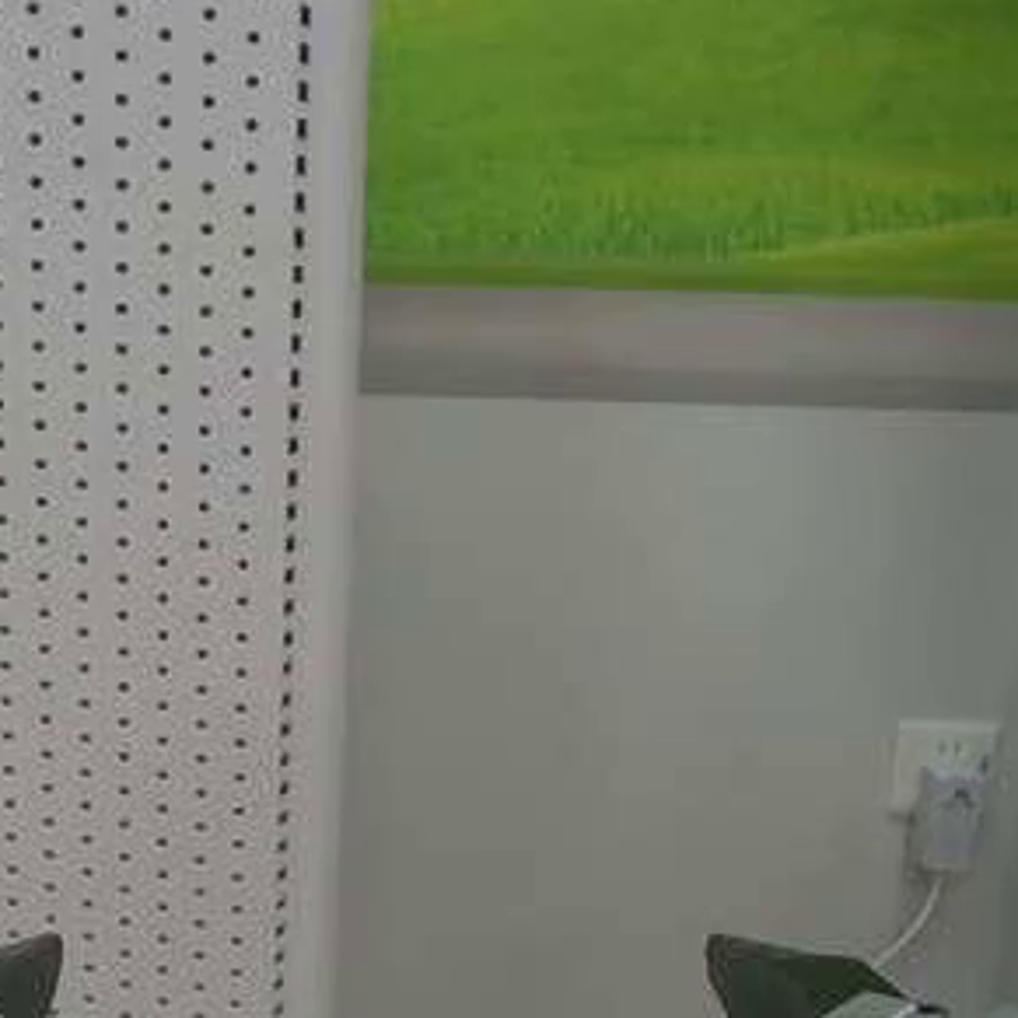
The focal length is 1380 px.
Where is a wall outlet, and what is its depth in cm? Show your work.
Pixel: (928, 746)
Opposite edges: (893, 769), (991, 769)
Size in pixels = 991 − 893 = 98 px
True size ≈ 7.8 cm
Distance from the camera = focal length × true size ÷ size in pixels = 1380 × 7.8 ÷ 98 = 109.8 cm
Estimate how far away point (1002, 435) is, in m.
1.079
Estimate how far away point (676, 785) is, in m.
1.164
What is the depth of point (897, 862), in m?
1.181
